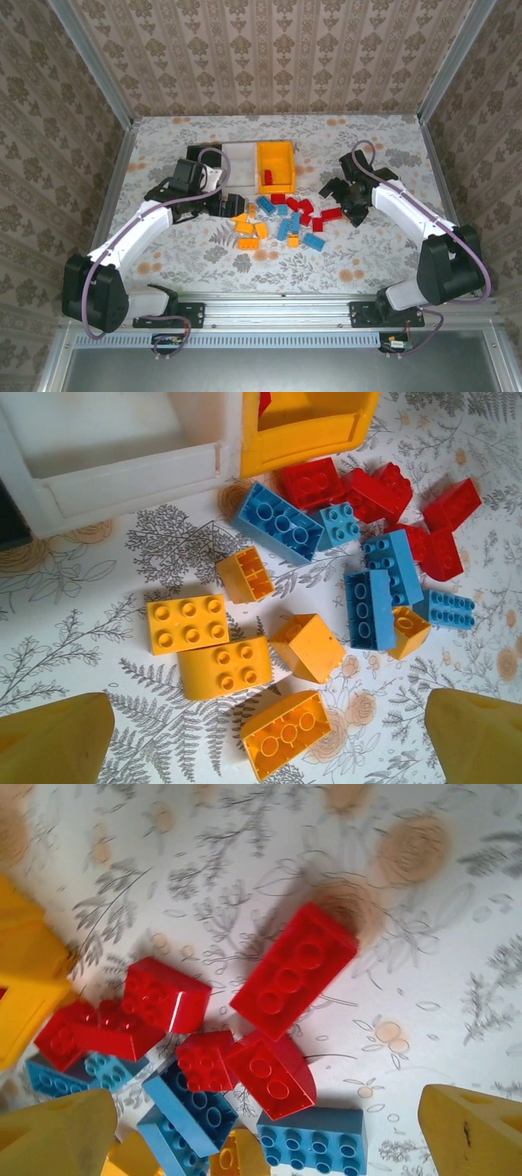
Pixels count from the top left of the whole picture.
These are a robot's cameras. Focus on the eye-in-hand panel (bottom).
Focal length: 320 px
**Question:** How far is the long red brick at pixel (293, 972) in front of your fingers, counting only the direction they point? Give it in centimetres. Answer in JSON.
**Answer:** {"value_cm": 6.8}

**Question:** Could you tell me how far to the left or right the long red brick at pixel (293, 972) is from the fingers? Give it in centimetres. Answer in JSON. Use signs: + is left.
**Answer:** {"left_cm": -1.4}

